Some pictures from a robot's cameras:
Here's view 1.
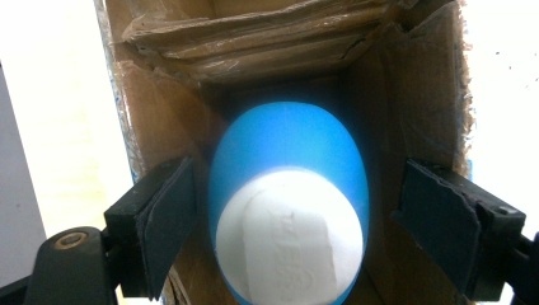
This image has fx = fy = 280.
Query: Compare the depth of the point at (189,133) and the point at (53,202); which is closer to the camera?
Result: Of the point at (189,133) and the point at (53,202), the lower depth value goes to the point at (189,133).
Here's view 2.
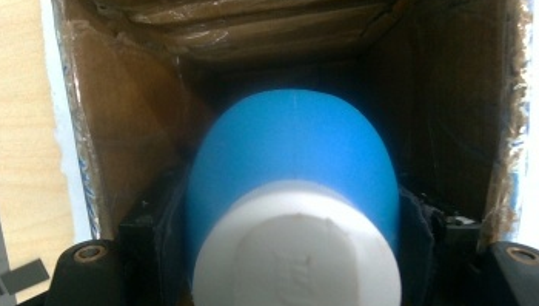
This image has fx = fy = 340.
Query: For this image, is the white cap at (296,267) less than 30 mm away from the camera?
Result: no
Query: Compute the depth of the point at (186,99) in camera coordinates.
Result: The range from the camera to the point at (186,99) is 153 mm.
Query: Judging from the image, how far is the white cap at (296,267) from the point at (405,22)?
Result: The distance from the white cap at (296,267) to the point at (405,22) is 109 mm.
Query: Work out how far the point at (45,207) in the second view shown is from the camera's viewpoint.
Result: From the look of it, the point at (45,207) in the second view shown is 279 mm from the camera.
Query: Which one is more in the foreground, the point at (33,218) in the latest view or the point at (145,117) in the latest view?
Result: Between the point at (33,218) in the latest view and the point at (145,117) in the latest view, the one closer to the camera is the point at (145,117) in the latest view.
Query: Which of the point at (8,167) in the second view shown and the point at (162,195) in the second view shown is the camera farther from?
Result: Ranking the point at (8,167) in the second view shown and the point at (162,195) in the second view shown by depth, the farther comes out as the point at (8,167) in the second view shown.
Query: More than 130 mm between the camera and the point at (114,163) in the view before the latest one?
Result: yes
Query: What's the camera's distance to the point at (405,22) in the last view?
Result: The point at (405,22) in the last view sits 129 mm from the camera.
